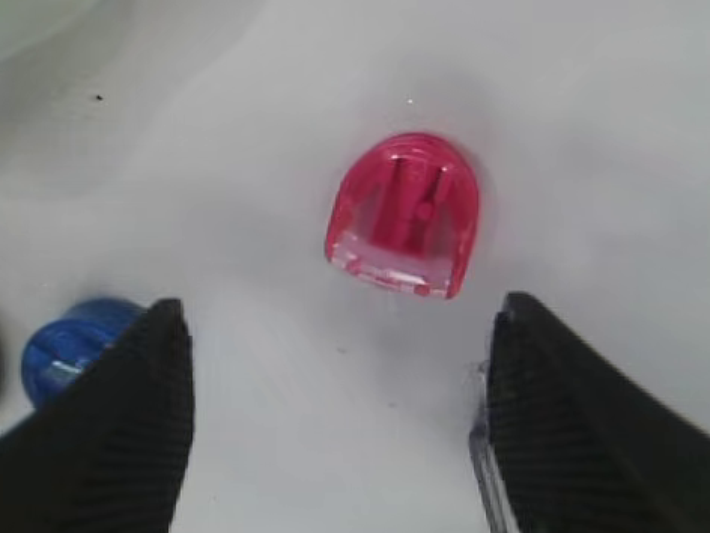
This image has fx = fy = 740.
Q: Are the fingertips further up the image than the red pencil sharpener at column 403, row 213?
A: no
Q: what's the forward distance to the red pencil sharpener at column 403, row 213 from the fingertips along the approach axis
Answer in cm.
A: 6.3
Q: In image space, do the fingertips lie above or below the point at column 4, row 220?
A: below
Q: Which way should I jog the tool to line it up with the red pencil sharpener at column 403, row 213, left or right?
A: right
